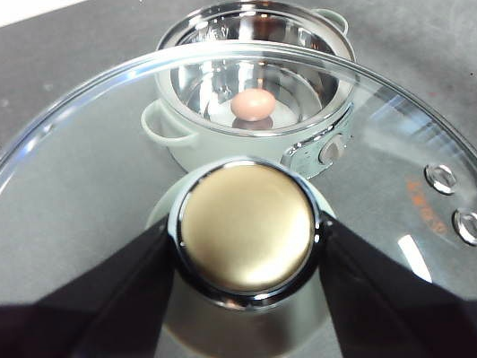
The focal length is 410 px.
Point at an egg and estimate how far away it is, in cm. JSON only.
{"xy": [252, 104], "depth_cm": 50.8}
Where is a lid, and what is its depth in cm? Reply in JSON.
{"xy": [76, 187], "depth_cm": 52.6}
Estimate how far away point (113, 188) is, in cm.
52.4
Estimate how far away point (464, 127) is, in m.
0.588
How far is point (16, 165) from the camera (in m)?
0.147
